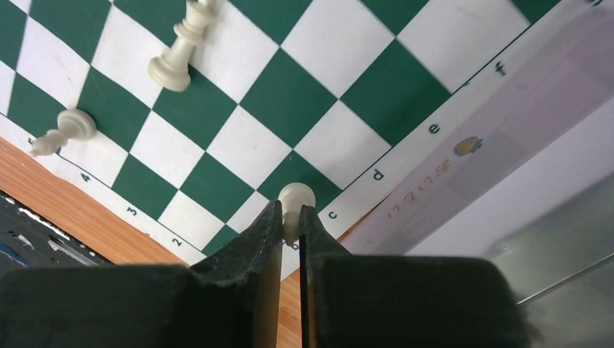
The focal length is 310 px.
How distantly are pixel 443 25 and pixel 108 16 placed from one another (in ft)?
0.51

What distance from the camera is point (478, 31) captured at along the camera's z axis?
0.418ft

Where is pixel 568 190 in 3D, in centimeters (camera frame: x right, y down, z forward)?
(13.2, 0.9, 15.3)

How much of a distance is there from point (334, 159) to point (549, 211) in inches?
4.54

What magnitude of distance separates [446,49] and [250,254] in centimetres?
11.7

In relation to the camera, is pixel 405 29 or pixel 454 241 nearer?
pixel 405 29

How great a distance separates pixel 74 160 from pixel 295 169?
0.485ft

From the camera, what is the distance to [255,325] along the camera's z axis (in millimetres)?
72

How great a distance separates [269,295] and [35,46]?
0.18 metres

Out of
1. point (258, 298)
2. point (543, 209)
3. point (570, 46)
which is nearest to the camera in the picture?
point (258, 298)

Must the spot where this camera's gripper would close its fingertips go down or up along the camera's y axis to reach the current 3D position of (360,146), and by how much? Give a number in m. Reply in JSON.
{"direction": "up", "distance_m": 0.031}

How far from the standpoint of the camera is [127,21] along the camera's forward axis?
0.15m

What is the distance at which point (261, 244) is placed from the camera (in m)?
0.09

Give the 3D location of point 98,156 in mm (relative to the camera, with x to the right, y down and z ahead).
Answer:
(-131, -10, 197)

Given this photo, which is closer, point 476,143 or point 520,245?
point 476,143

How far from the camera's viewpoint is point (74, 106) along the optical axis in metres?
0.18

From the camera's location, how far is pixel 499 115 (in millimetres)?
137

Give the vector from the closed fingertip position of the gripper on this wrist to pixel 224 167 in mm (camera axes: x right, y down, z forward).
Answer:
(-41, -21, 34)

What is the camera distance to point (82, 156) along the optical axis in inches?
7.82

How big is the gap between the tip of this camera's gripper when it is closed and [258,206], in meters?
0.05

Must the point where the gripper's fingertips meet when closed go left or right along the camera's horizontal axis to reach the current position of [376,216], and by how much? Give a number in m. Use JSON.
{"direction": "right", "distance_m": 0.046}

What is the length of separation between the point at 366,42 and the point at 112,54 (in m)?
0.13

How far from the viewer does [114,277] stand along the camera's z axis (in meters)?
0.03

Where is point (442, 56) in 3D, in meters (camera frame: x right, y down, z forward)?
(0.060, -0.050, 0.134)

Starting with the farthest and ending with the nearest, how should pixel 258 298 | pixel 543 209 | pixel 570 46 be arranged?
pixel 543 209
pixel 570 46
pixel 258 298

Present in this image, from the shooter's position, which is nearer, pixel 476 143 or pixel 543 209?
pixel 476 143

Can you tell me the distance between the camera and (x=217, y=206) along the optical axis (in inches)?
7.86
